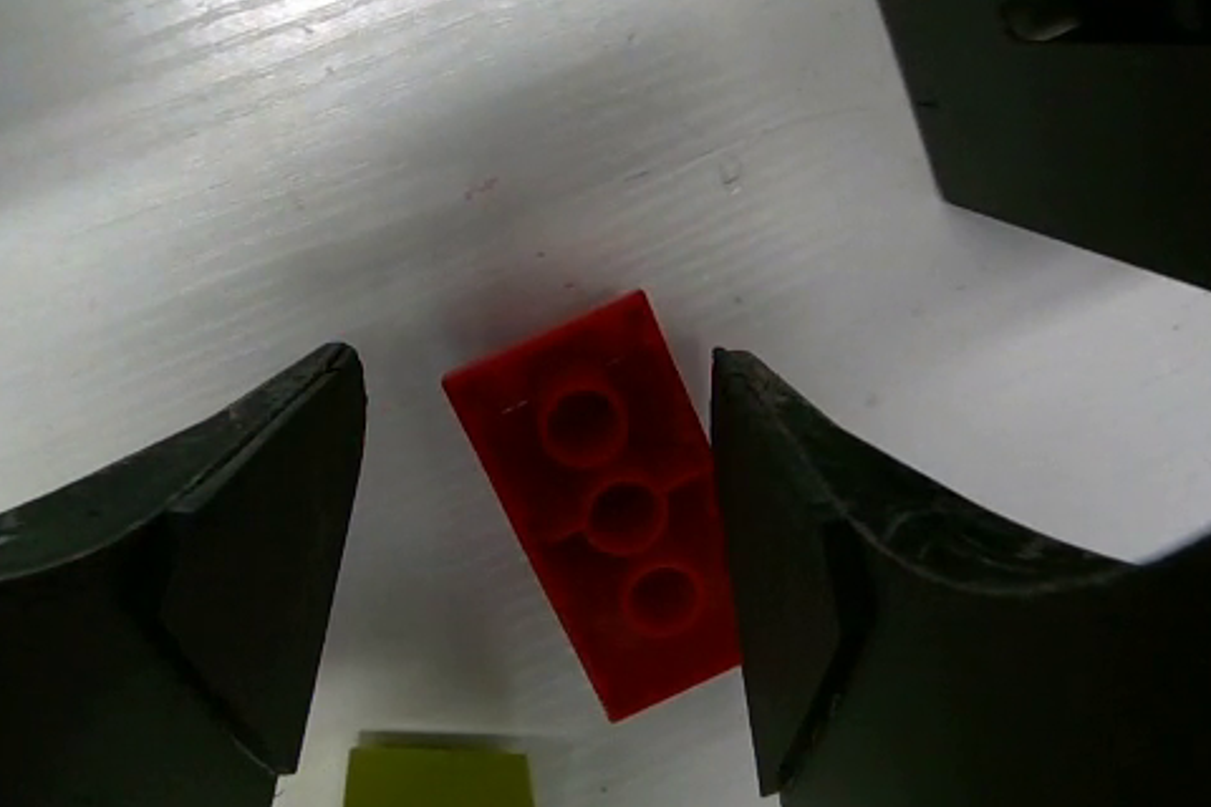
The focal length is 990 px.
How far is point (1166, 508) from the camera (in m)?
0.187
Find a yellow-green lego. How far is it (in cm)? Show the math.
Location: (417, 803)
Endpoints: (344, 800), (531, 800)
Apparent span = 531 - 344 = 187 px
Physical span ~ 3.1 cm
Distance from the camera = focal length * physical span / apparent span = 990 * 3.1 / 187 = 16.4 cm
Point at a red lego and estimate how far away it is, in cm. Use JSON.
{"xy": [579, 419], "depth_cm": 14.6}
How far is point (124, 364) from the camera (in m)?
0.156
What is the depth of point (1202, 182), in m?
0.102
